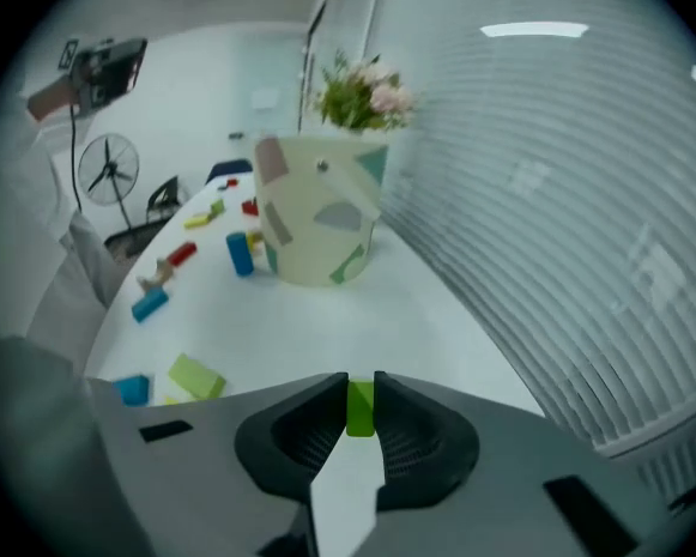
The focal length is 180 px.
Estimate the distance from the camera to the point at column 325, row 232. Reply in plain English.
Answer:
About 8.2 inches.
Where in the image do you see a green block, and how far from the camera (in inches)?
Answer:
column 358, row 411, 3.6 inches
